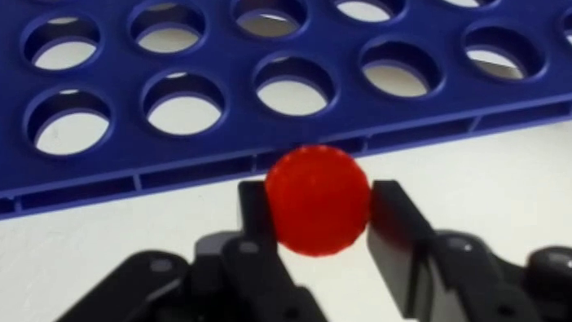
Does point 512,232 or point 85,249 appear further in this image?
point 512,232

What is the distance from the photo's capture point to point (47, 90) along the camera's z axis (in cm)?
17.3

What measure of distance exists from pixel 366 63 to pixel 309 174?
0.06 meters

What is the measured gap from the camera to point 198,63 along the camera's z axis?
0.609ft

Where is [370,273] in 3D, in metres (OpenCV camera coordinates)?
(0.064, 0.088, 0.481)

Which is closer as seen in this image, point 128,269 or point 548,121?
point 128,269

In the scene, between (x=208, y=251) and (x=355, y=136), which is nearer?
(x=208, y=251)

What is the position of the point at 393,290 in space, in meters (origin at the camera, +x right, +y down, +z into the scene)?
(0.026, 0.032, 0.152)

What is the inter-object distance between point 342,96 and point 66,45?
9.4 centimetres

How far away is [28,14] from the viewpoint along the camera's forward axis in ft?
0.62

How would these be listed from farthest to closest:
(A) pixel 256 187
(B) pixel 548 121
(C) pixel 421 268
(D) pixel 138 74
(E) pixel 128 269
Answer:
(B) pixel 548 121
(D) pixel 138 74
(A) pixel 256 187
(C) pixel 421 268
(E) pixel 128 269

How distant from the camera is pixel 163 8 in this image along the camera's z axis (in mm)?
200

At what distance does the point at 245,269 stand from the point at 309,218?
0.153 ft

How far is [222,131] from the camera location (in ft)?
0.57

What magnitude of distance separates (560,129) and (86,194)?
73.7cm

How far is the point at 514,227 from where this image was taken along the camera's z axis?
67.3 centimetres

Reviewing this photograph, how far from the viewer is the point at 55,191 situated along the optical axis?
0.16m

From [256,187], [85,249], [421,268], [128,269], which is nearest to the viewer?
[128,269]

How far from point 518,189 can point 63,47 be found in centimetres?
61.2

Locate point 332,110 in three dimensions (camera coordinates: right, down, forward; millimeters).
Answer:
(13, -15, 182)

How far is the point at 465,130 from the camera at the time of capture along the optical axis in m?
0.20

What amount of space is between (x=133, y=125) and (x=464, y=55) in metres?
0.11

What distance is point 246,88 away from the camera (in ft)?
0.60
